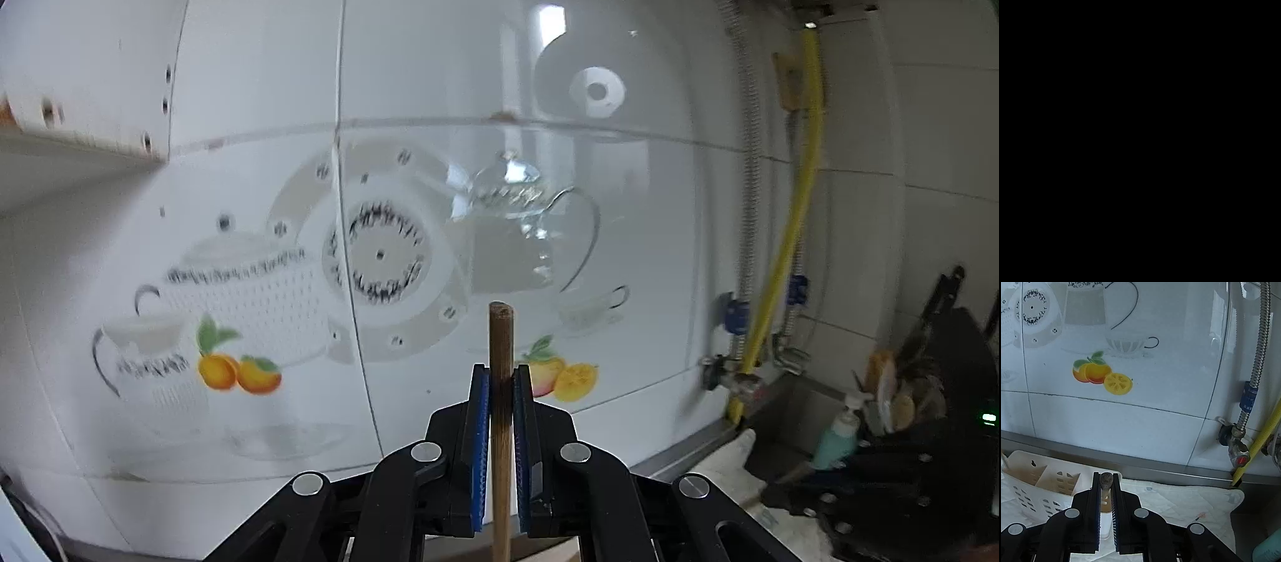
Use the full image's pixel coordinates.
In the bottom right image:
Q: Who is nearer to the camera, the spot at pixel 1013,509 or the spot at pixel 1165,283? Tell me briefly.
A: The spot at pixel 1165,283, by the look of it.
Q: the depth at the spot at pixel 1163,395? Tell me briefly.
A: Looks like 29.0 centimetres.
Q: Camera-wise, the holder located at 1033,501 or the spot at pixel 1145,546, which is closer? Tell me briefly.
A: The spot at pixel 1145,546, it seems.
